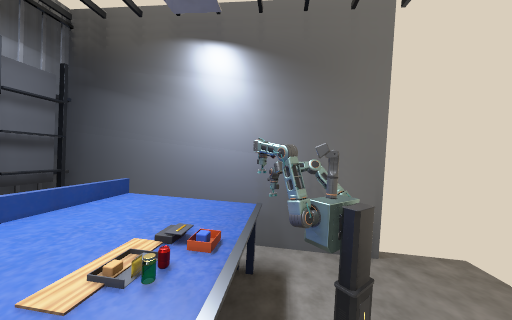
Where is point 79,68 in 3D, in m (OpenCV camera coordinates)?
(-3.417, -1.771, 3.838)

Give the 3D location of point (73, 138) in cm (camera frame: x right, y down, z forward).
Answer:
(-357.1, -42.1, 388.0)

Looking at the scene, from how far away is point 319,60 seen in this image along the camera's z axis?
10.720ft

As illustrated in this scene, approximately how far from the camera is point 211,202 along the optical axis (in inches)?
105.25

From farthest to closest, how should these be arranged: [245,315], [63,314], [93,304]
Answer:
[245,315]
[93,304]
[63,314]

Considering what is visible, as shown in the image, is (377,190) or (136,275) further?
(377,190)

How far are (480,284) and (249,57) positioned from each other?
4.704 meters

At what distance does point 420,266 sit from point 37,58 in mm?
7108

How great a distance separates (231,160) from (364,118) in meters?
2.299

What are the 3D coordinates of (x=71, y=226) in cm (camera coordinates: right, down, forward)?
(-151.9, 54.8, 163.2)

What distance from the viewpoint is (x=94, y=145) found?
382.3 centimetres

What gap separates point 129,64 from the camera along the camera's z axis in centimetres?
370.2

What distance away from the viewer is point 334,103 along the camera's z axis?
3.248 metres

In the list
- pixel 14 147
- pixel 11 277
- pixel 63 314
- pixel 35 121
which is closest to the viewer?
pixel 63 314

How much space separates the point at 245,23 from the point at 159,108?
7.003 ft

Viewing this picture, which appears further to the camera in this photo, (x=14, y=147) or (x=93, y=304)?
(x=14, y=147)

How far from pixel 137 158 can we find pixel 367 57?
4350 millimetres

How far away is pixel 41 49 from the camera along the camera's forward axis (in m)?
3.418

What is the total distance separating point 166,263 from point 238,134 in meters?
2.567

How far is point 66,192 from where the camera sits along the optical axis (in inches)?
82.69

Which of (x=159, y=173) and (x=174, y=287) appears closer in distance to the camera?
(x=174, y=287)

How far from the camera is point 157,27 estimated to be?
3620 millimetres

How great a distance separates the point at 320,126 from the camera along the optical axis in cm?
328.2
